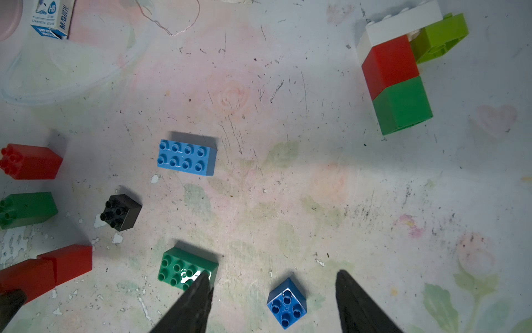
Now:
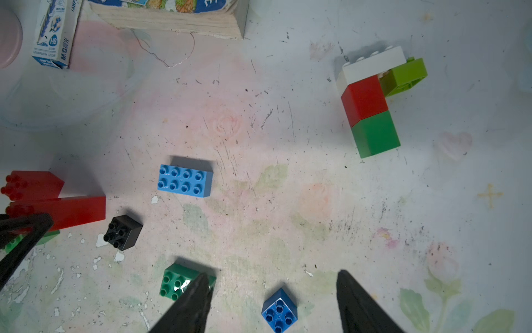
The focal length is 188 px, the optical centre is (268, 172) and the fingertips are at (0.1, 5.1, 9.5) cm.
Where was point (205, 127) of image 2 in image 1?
[209, 101]
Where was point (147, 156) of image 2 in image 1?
[147, 132]
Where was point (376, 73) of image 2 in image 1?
[405, 33]
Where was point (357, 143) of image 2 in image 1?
[379, 117]
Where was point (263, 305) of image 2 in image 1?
[268, 295]
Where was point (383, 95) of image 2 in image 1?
[413, 59]
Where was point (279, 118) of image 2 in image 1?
[291, 90]
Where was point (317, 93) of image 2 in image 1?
[334, 62]
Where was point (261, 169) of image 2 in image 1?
[270, 147]
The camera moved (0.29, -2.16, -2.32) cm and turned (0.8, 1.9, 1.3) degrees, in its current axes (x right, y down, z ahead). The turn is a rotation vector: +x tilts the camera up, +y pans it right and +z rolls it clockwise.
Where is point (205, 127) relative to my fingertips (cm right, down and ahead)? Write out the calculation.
Same point in image 1: (209, 101)
Lens distortion: small
Corrected for the turn = (209, 101) rotated by (-0.8, -1.9, -1.3) degrees = (201, 105)
Disparity in y = 105 − 127 = -22 px
Pixels from centre = 105 − 172 = -67 px
Depth = (focal length × move down − pixels from centre × move ahead) / disparity = (188 × (-2.16) − (-67) × (-2.32)) / (-22) = (-406.08 − 155.44) / (-22) = -561.52 / (-22) = 25.5 cm
Right of the camera ≈ -8.6 cm
Down from the camera ≈ -5.6 cm
Offset = (right, down, depth) − fingertips = (-8.6, -5.6, 25.5) − (0.1, 5.1, 9.5) = (-8.7, -10.7, 16.0) cm
Between the fingers? no
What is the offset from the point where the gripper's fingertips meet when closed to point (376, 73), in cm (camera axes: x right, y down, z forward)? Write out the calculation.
Same point in image 1: (405, 33)
Lens distortion: small
Corrected for the turn = (405, 33) rotated by (-0.8, -1.9, -1.3) degrees = (391, 37)
Disparity in y = 37 − 73 = -36 px
Pixels from centre = 37 − 172 = -135 px
Depth = (focal length × move down − pixels from centre × move ahead) / disparity = (188 × (-2.16) − (-135) × (-2.32)) / (-36) = (-406.08 − 313.2) / (-36) = -719.28 / (-36) = 20.0 cm
Right of the camera ≈ 11.5 cm
Down from the camera ≈ -9.8 cm
Offset = (right, down, depth) − fingertips = (11.5, -9.8, 20.0) − (0.1, 5.1, 9.5) = (11.4, -14.9, 10.5) cm
Between the fingers? no
